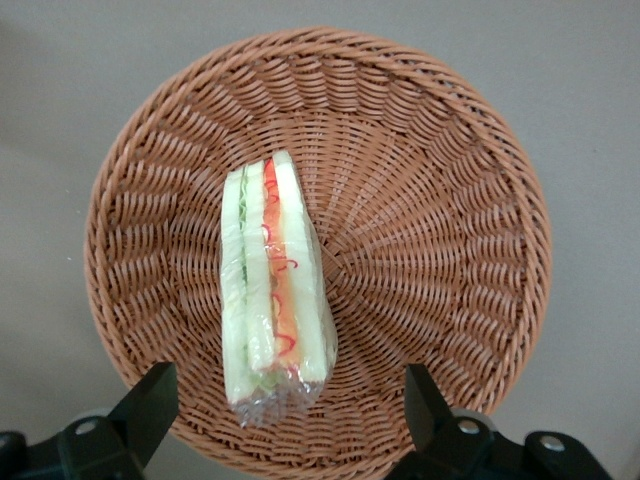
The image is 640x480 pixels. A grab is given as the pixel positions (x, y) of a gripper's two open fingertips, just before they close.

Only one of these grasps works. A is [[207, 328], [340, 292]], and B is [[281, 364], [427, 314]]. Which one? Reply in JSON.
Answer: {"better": "A", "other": "finger_hits_object"}

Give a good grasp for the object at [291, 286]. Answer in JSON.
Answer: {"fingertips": [[218, 325], [327, 290]]}

